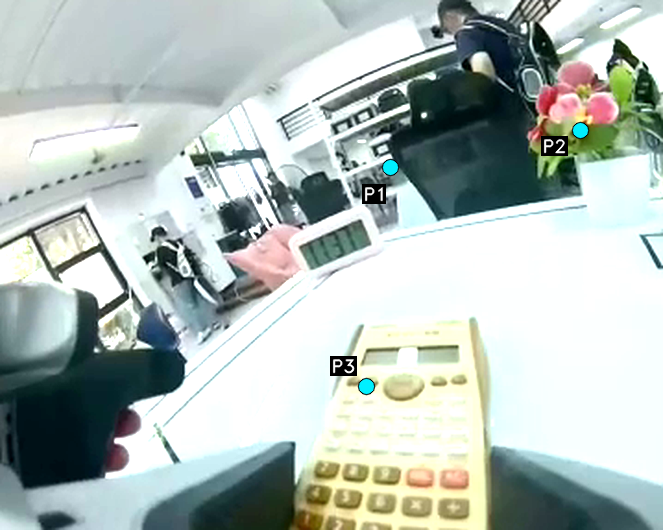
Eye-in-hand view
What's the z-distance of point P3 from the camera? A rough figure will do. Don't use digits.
one hundred nine millimetres
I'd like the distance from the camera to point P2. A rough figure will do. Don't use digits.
one hundred sixty-eight millimetres
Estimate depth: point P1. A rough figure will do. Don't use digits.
three thousand three hundred seventy-seven millimetres
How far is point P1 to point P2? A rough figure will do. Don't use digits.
three thousand four hundred twenty-eight millimetres
